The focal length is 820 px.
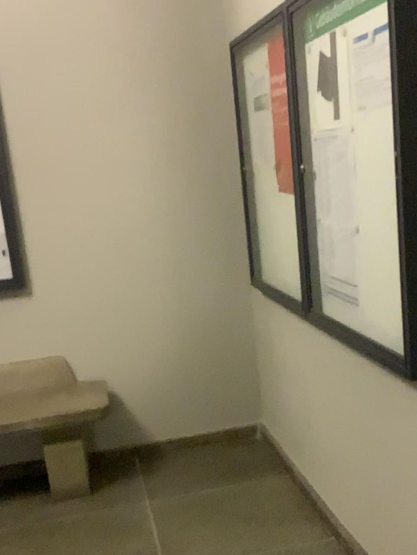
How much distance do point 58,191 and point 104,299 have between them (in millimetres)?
580

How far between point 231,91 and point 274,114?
0.45 meters

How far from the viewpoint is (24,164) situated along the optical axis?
159 inches

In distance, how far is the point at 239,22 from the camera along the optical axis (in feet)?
12.0

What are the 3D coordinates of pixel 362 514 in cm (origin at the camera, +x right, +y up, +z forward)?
(55, -84, 285)

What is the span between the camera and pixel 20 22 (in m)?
3.96

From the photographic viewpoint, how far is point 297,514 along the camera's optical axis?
3424 mm

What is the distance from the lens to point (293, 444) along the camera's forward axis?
3710mm

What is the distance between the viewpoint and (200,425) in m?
4.39

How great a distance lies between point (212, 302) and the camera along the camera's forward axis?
4.29 metres

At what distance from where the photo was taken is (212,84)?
416 centimetres

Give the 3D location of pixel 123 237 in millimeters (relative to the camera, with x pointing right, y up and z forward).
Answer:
(-424, 199, 4174)

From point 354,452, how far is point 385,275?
785mm

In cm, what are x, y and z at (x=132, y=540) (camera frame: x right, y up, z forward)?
(-31, -108, 331)

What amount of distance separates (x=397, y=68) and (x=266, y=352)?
2.26m

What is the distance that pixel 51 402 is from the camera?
12.7 feet
